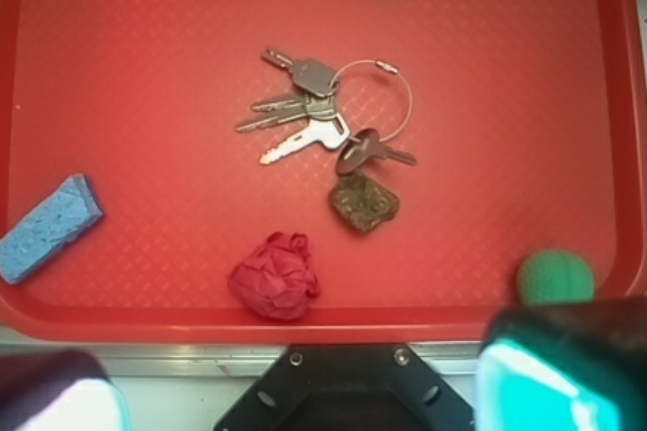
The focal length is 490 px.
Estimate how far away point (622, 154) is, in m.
0.299
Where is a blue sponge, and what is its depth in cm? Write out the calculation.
Location: (48, 228)
Edges: (29, 211), (62, 249)
Apparent size = sqrt((62 - 29)^2 + (249 - 211)^2) = 50 px
True size ≈ 2.9 cm
Depth = focal length * true size / apparent size = 490 * 2.9 / 50 = 28.4 cm
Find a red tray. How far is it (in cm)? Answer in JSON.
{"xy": [154, 11], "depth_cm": 30.5}
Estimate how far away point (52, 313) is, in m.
0.279
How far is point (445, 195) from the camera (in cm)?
29.9
